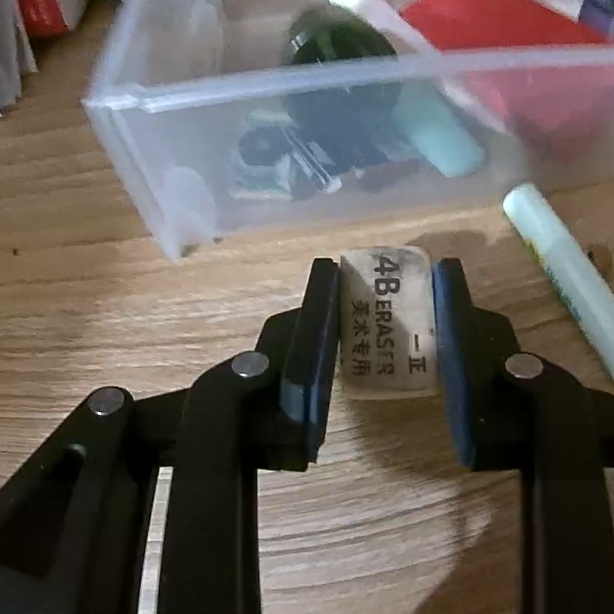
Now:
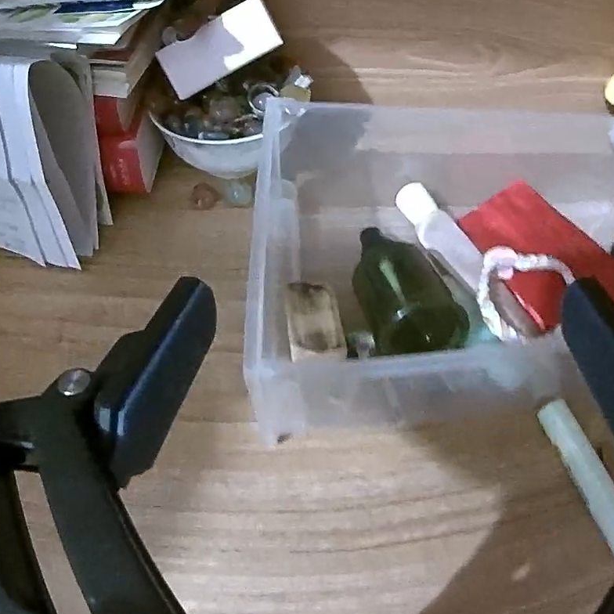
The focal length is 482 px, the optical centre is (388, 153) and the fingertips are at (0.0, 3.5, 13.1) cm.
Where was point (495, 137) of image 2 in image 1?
out of view
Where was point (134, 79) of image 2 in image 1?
out of view
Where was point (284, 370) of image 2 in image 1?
[142, 99]
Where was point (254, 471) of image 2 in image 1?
[155, 292]
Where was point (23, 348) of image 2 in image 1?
out of view
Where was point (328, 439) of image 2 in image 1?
[241, 246]
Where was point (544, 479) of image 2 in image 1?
[520, 288]
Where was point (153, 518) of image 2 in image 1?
[44, 363]
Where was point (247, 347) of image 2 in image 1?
[97, 78]
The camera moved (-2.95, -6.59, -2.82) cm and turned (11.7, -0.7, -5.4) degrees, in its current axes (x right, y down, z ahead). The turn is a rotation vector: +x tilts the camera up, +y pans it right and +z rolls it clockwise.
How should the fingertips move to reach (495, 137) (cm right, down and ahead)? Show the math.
In image 1: out of view, so can't triangulate
Estimated depth ≈ 29.3 cm
Right of the camera = (x − centre x) × depth / focal length = (495 − 388) × 29.3 / 482 = 6.5 cm
Down from the camera = (y − centre y) × depth / focal length = (137 − 153) × 29.3 / 482 = -1.0 cm
Offset = (right, down, depth) − fingertips = (6.5, -1.0, 29.3) − (0.0, 3.5, 13.1) = (6.5, -4.5, 16.2) cm
Between the fingers? no
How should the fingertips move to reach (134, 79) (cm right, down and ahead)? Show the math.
In image 1: out of view, so can't triangulate
Estimated depth ≈ 24.5 cm
Right of the camera ≈ -14.5 cm
Down from the camera ≈ -4.2 cm
Offset = (right, down, depth) − fingertips = (-14.5, -4.2, 24.5) − (0.0, 3.5, 13.1) = (-14.5, -7.7, 11.4) cm
Between the fingers? no
